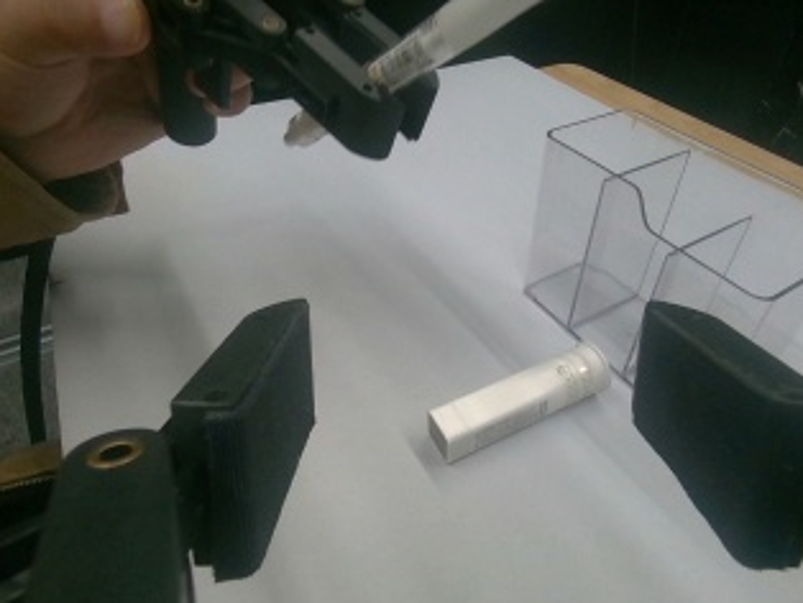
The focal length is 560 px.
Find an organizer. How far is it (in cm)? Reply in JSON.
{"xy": [638, 208], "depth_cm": 23.8}
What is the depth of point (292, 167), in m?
0.450
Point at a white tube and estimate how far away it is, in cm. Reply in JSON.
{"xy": [494, 412], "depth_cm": 24.5}
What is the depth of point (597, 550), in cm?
22.1
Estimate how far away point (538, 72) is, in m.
0.619
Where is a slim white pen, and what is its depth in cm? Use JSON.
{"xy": [430, 47], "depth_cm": 15.1}
